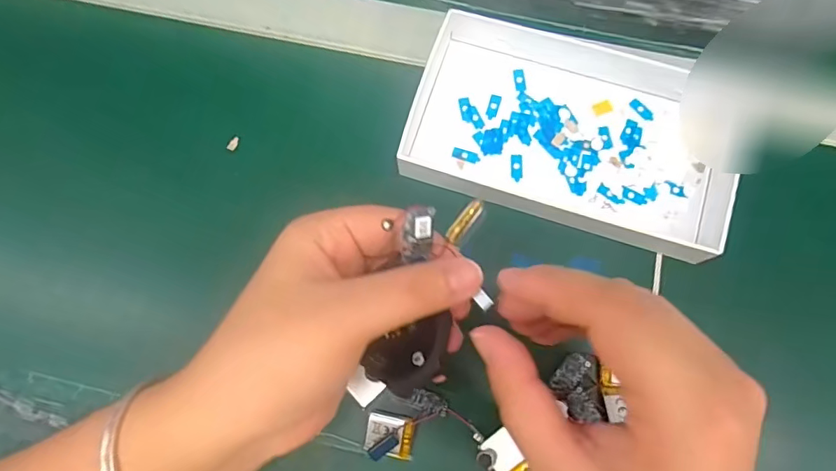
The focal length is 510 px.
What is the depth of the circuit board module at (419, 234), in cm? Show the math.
Edge pixels: (417, 205), (414, 262)
True size ~ 2.1 cm
Size in pixels = sqrt((417 - 414)**2 + (262 - 205)**2) = 57 px
Depth = focal length * true size / size in pixels = 510 * 2.1 / 57 = 18.8 cm
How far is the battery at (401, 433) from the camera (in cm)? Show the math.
Edge pixels: (365, 430), (413, 440)
True size ~ 2.4 cm
Size in pixels = sqrt((413 - 365)**2 + (440 - 430)**2) = 49 px
Depth = focal length * true size / size in pixels = 510 * 2.4 / 49 = 25.0 cm
